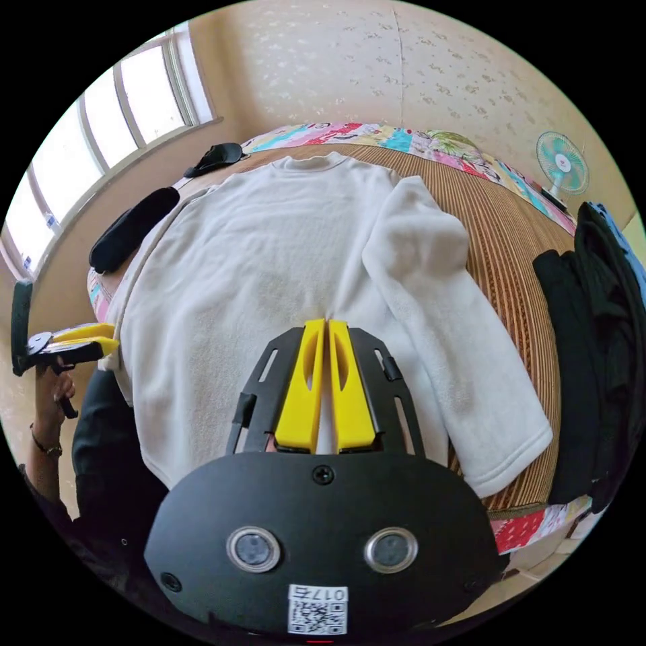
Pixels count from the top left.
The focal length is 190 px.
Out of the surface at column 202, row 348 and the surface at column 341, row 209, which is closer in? the surface at column 202, row 348
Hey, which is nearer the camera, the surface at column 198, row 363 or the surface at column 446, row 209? the surface at column 198, row 363
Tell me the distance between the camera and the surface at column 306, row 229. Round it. 24 cm
